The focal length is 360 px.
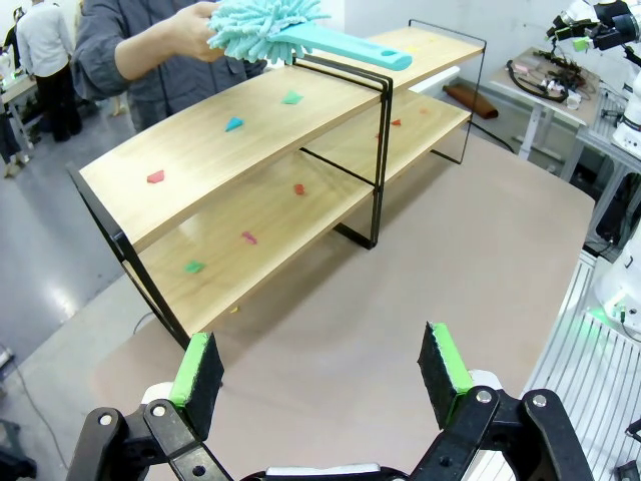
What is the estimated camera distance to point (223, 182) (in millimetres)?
359

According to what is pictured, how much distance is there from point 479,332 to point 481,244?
8.77 inches

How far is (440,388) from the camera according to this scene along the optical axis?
0.112 m

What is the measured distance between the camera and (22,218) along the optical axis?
2126mm

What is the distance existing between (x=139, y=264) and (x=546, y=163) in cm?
280.9

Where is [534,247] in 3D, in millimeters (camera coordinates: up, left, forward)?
(-3, -489, 736)

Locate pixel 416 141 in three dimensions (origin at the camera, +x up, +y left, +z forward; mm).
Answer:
(218, -200, 725)

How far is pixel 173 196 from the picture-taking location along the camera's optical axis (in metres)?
0.347

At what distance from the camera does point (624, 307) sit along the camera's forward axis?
698 mm

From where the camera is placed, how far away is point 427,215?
0.806 meters

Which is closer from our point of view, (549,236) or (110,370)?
(110,370)

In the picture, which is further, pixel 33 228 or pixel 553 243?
pixel 33 228

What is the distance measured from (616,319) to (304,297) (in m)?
0.812

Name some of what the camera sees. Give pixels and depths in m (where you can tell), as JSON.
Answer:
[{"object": "duster", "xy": [266, 25]}, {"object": "shelves", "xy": [199, 150], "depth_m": 0.400}]

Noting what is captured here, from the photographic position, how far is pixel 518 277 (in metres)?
0.683

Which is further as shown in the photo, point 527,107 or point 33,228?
point 527,107

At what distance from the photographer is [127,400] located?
53.0 cm

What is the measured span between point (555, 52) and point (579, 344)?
2557 mm
